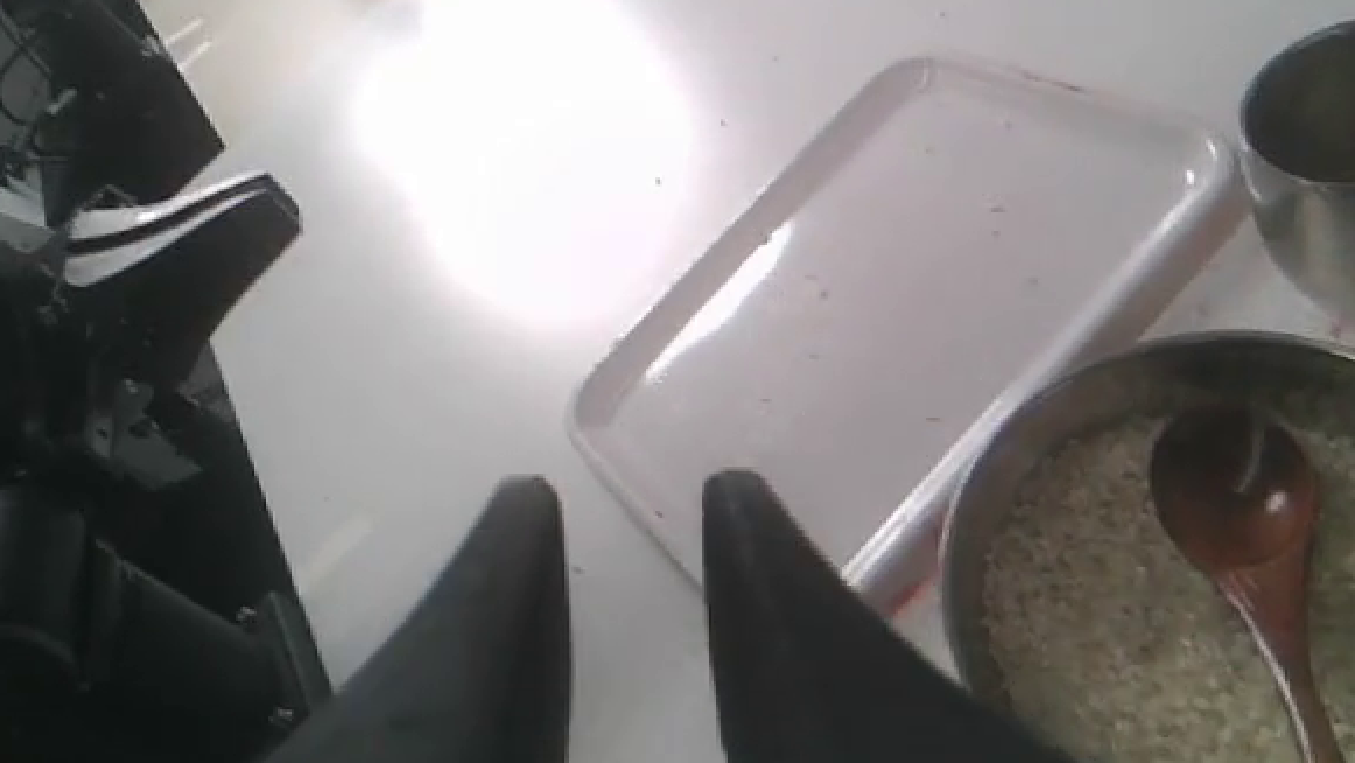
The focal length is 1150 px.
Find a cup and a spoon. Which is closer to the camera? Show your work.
Cup: pixel (1300, 96), depth ≈ 35.9 cm
Spoon: pixel (1232, 481), depth ≈ 30.8 cm
Depths: 30.8 < 35.9
Closer to the camera: spoon
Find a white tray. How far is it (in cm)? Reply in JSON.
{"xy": [985, 225], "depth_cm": 49.6}
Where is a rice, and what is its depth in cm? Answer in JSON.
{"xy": [1125, 656], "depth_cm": 30.9}
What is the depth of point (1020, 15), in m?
0.58
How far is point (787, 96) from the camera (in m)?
0.64
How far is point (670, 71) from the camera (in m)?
0.73
